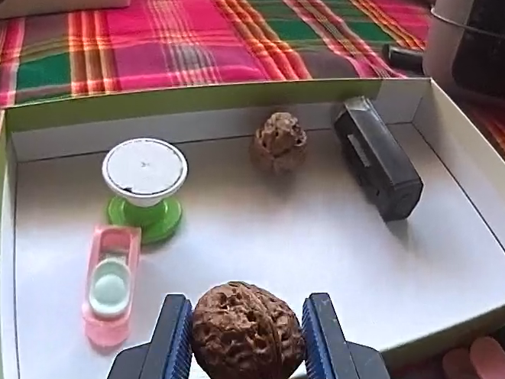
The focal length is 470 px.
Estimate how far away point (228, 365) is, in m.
0.103
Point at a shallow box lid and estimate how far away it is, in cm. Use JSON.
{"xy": [460, 143], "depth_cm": 24.9}
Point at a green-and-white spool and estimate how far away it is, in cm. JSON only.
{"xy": [144, 189], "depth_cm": 17.7}
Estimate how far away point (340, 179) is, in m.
0.241
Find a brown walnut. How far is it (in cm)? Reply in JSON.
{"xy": [280, 140], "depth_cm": 21.9}
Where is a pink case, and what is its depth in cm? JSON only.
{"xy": [112, 294], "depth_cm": 15.3}
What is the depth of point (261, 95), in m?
0.237
